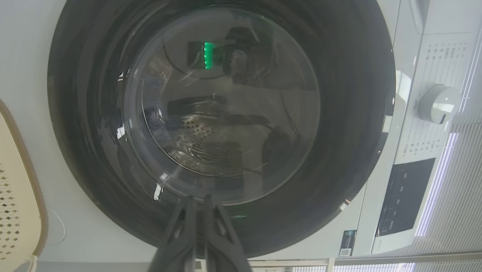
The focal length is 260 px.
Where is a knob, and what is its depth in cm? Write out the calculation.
Position in the image: (439, 102)
Opposite edges: (433, 123), (445, 85)
Size in the image = √((445 - 433)² + (123 - 85)²) = 40 px
Physical size ≈ 5.9 cm
Depth = focal length × physical size / size in the image = 260 × 5.9 / 40 = 38.4 cm
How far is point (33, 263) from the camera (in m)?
0.414
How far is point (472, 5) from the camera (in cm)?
35.3
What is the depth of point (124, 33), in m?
0.340
